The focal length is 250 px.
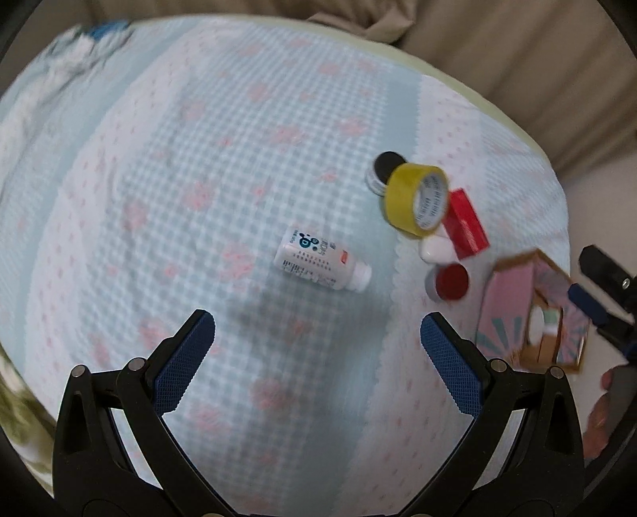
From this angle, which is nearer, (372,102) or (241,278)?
(241,278)

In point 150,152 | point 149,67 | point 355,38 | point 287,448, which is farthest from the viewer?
point 355,38

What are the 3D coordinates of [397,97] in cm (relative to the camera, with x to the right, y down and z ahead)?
(15.5, -29.2, 40.4)

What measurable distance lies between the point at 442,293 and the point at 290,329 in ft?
0.641

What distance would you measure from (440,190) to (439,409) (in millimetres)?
319

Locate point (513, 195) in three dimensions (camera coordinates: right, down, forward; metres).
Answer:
(0.416, -0.106, 0.397)

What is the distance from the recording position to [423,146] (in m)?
0.379

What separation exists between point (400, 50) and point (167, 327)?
819mm

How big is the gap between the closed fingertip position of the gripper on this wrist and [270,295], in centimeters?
15.6

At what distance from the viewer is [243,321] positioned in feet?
0.852

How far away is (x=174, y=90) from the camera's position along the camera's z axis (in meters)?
0.324

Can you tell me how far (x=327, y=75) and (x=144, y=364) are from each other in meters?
0.495

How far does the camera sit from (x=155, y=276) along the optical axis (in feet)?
0.817

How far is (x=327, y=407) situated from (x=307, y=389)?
0.035m

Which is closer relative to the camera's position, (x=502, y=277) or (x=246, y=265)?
(x=246, y=265)

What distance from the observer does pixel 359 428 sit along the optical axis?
24.3 cm

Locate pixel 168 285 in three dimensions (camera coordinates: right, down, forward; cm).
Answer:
(-17.9, 4.8, 25.1)

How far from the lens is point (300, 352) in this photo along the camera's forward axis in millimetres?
263

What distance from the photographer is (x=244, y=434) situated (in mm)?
216

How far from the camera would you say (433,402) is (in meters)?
0.269

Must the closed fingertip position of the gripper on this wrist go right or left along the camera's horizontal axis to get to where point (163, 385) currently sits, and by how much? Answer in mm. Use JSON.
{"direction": "left", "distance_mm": 52}

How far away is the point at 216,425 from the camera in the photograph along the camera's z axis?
0.699ft

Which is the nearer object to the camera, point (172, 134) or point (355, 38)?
point (172, 134)

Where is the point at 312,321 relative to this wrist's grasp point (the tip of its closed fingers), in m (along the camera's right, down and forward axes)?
(-0.007, 0.053, 0.145)

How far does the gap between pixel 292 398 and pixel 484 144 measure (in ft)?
1.934

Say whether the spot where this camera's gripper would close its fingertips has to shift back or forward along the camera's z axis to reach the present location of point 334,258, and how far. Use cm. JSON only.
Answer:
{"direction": "forward", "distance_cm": 12.6}

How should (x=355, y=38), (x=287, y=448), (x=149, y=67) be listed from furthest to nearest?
(x=355, y=38), (x=149, y=67), (x=287, y=448)
